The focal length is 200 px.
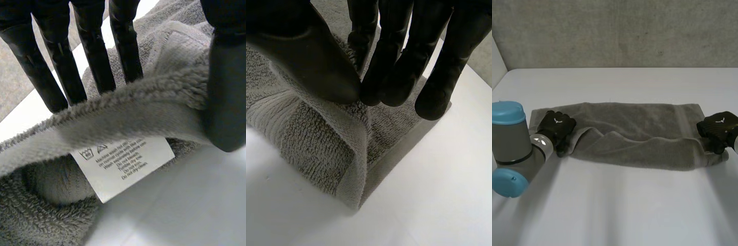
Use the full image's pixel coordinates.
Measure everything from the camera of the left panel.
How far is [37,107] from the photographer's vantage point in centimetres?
44.5

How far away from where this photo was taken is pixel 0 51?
50.5 centimetres

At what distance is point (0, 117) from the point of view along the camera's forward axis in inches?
21.27

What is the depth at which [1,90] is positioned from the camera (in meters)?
0.526

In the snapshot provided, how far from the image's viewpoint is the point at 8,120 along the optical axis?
0.503 m
